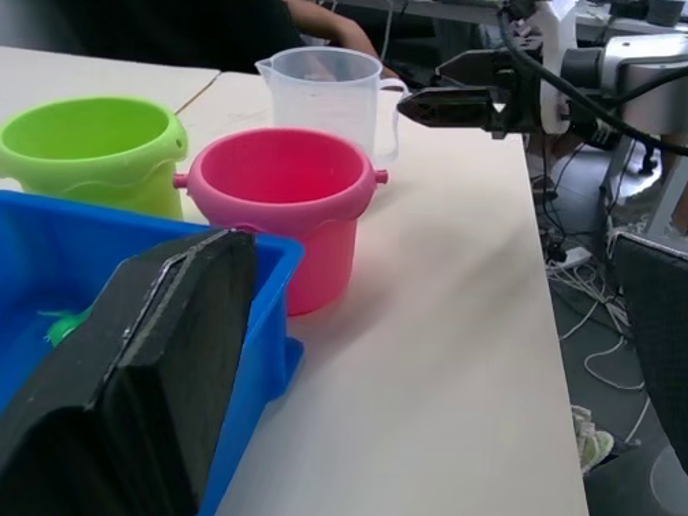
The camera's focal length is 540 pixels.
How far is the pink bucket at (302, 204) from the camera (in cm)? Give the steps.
Physical size ~ 11.1 cm
Edge pixels: (239, 134), (352, 259)
Size in pixels = sqrt((352 - 239)**2 + (259 - 134)**2) = 169 px
Distance = focal length * physical size / size in pixels = 540 * 11.1 / 169 = 35.5 cm
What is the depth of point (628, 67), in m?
0.338
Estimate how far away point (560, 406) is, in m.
0.298
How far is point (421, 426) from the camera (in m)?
0.279
